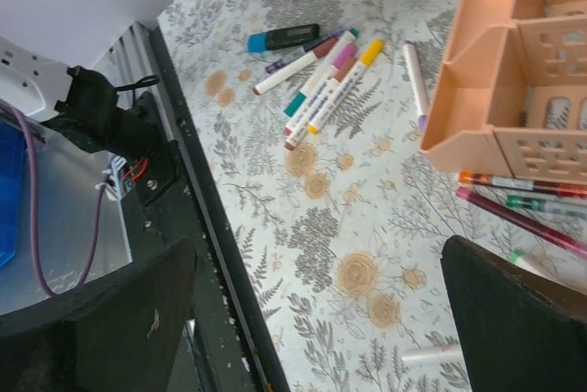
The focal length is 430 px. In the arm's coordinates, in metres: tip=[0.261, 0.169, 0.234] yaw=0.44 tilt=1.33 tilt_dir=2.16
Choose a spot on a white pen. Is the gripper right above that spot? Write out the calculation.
White pen: at (327, 109)
Going straight down, the gripper lands at: (479, 317)
Error right in the image: about -0.124 m
Error up in the image: about 0.223 m
Image right, in the arm's axes = (cos(yaw), sin(yaw)) = (cos(0.44), sin(0.44)) = (0.905, 0.426)
Image up, in the arm's axes = (-sin(yaw), cos(yaw)) = (-0.426, 0.905)
Move = error right * image right + error up * image up = -0.124 * (0.905, 0.426) + 0.223 * (-0.426, 0.905) = (-0.207, 0.149) m
Target = tip + move = (0.261, 0.169) + (-0.207, 0.149) = (0.054, 0.318) m
Length of the move = sqrt((-0.207)^2 + 0.149^2) = 0.255 m
Lined up (within 0.02 m)? 0.255 >= 0.02, so no
